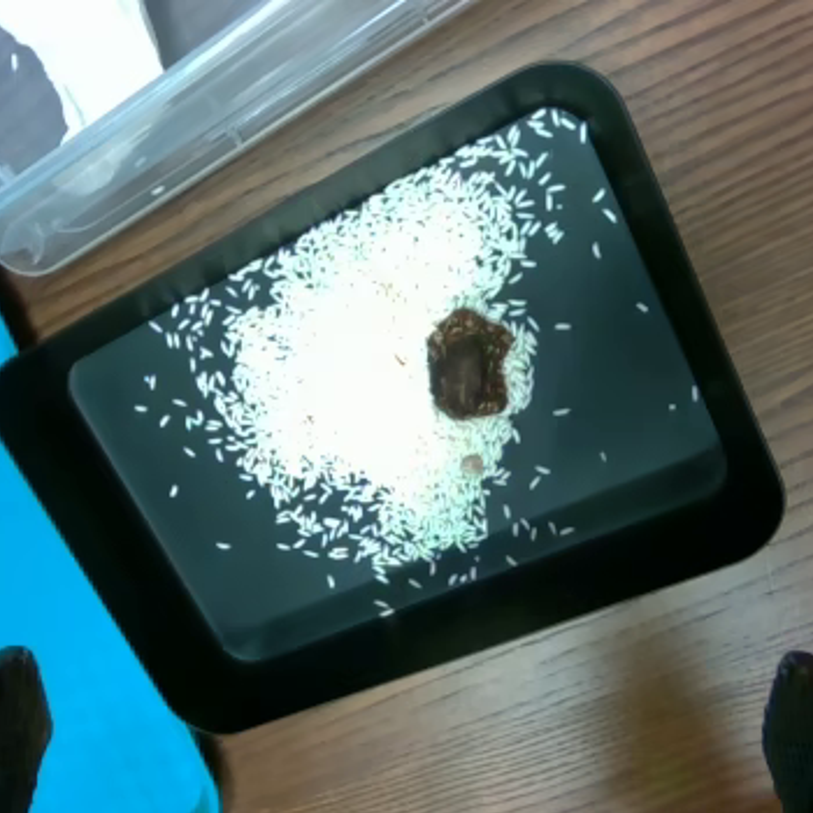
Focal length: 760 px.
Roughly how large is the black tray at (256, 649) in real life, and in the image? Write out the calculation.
True size ≈ 28.4 cm
Edges: (95, 582), (696, 282)
Size in the image = √((696 − 95)² + (582 − 282)²) = 672 px
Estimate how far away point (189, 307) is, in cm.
32.5
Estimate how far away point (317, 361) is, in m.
0.321
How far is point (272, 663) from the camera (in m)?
0.365
